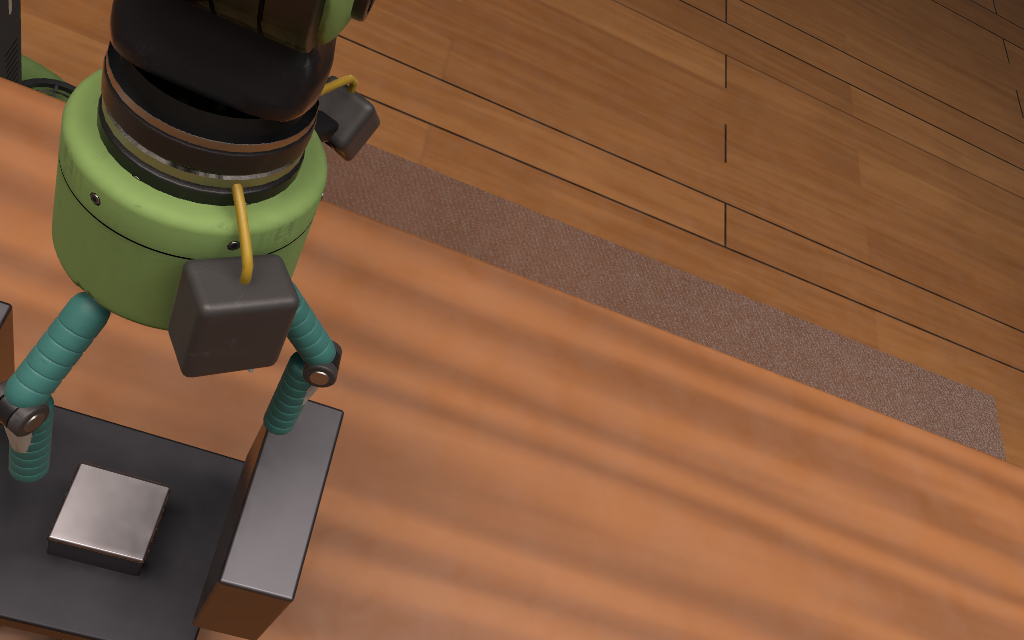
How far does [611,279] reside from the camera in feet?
6.514

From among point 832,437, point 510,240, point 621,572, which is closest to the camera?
point 621,572

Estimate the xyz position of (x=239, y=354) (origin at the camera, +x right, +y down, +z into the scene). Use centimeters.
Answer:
(-8.7, 1.1, 29.6)

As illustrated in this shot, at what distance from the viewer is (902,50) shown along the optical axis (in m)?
3.029

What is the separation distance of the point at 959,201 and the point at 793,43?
676mm

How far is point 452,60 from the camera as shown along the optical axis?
212.3cm

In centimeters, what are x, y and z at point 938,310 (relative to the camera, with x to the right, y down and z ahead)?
(111.8, -2.5, 242.6)

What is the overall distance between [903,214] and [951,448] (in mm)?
1860

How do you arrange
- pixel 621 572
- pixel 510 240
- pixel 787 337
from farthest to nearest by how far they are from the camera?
pixel 787 337
pixel 510 240
pixel 621 572

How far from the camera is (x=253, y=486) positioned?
0.436 meters

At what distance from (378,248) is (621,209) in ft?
4.751

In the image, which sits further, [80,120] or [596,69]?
[596,69]

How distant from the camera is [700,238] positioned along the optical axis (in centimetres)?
217.8

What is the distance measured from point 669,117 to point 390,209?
87.8 centimetres

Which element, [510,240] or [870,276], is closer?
[510,240]

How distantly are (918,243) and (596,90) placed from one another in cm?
100.5

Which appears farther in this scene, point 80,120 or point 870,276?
point 870,276

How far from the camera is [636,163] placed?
2.214 metres

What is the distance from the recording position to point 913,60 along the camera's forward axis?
302.7 centimetres

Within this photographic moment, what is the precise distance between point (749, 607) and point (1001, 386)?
1991mm

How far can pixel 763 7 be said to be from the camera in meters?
2.800

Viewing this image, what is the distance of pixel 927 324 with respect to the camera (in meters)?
2.378

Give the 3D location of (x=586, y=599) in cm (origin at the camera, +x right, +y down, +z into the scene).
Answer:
(5.3, 19.7, 65.3)
